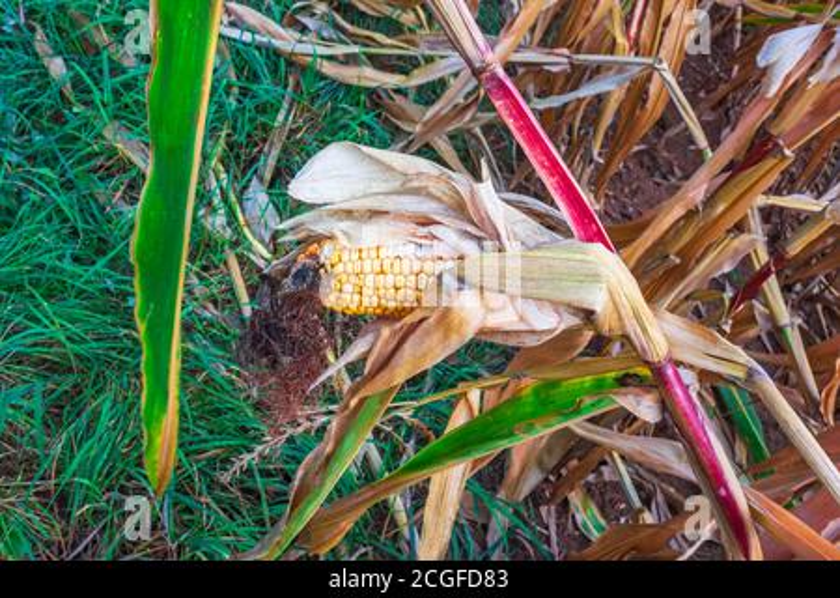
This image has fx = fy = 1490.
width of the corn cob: 4 centimetres
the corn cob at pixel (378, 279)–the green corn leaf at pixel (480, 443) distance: 16 centimetres
